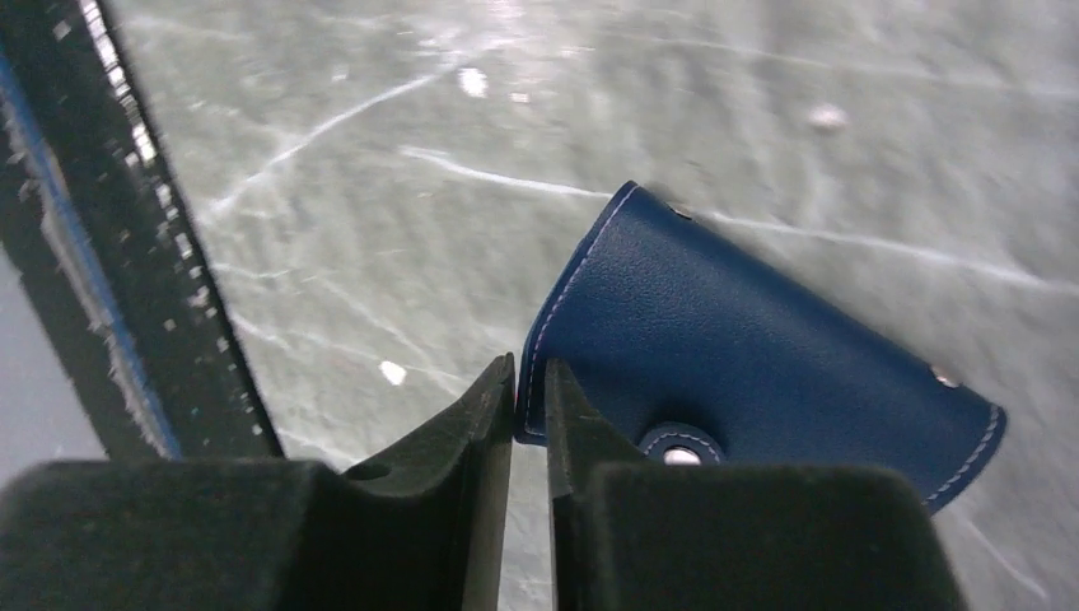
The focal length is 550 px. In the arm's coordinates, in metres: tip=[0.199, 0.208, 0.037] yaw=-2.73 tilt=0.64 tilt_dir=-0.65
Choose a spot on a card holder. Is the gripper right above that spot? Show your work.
Card holder: at (764, 345)
Where the gripper would land: (538, 360)
Error right in the image ≈ 0.059 m
Error up in the image ≈ 0.009 m
Image right, in the arm's axes = (cos(yaw), sin(yaw)) = (cos(-2.73), sin(-2.73)) = (-0.916, -0.400)
Image up, in the arm's axes = (-sin(yaw), cos(yaw)) = (0.400, -0.916)
Move = error right × image right + error up × image up = 0.059 × (-0.916, -0.400) + 0.009 × (0.400, -0.916) = (-0.050, -0.032) m
New position = tip + move = (0.199, 0.208) + (-0.050, -0.032) = (0.149, 0.176) m
Length of the move = √((-0.050)² + (-0.032)²) = 0.059 m
Lined up (within 0.02 m)? 0.059 ≥ 0.02, so no
